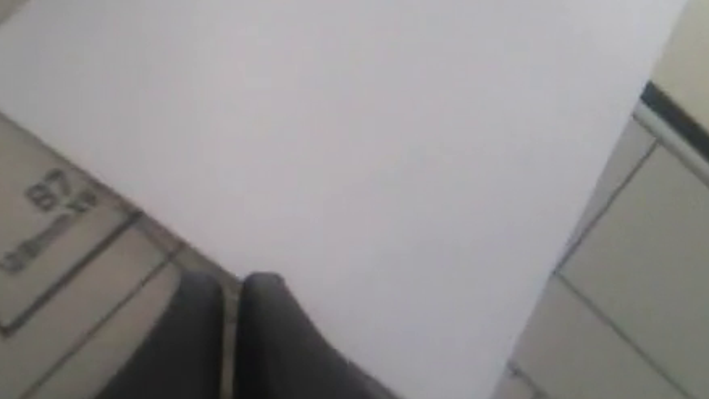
[request] Q: Based on the wrist camera image, which vertical direction must the end effector shift to point directly at the white paper at x=375, y=49?
[reply] up
[request] In gripper-forward terms, how far away is the white paper at x=375, y=49 from the tips? Round it. Say it as you would aloud.
[reply] five centimetres
[request] Figure out whether the white paper at x=375, y=49 lies left or right of the hand.
[reply] right
